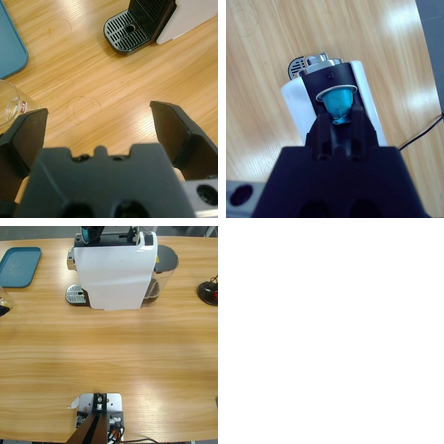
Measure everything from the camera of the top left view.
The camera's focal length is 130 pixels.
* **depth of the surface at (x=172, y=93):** 30.5 cm.
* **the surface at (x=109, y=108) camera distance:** 28.6 cm.
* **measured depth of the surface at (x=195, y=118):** 29.8 cm.
